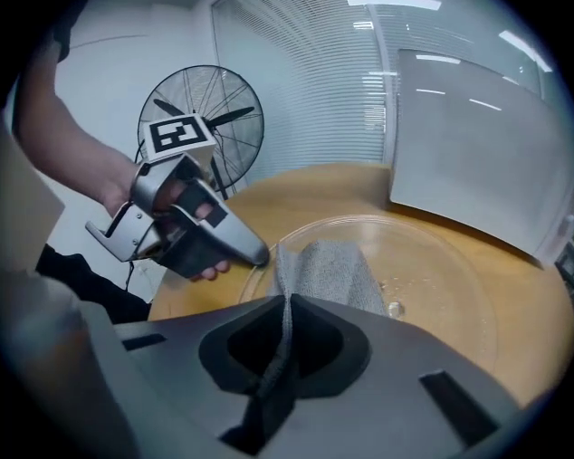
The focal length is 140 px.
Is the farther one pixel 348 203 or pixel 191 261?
pixel 348 203

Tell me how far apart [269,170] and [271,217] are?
2.972ft

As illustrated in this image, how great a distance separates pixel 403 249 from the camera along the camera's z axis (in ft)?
0.451

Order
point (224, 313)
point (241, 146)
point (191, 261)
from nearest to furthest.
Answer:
point (224, 313)
point (191, 261)
point (241, 146)

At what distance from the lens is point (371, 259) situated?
0.453ft

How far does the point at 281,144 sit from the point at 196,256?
37.41 inches

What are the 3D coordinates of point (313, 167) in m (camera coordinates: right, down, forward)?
(0.113, -0.261, 0.545)

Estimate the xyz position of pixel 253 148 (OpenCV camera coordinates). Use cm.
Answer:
(-20.0, -47.9, 72.3)

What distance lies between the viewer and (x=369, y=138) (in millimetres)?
582

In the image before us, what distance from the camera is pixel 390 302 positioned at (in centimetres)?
10.3

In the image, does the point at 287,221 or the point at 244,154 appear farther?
the point at 244,154

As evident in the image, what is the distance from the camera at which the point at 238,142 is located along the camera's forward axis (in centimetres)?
71.3

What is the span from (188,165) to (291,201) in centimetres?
22.2

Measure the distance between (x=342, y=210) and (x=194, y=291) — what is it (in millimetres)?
260

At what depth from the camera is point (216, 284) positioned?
14.2 cm

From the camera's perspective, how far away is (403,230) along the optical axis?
0.511ft

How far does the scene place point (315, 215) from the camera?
0.236 m
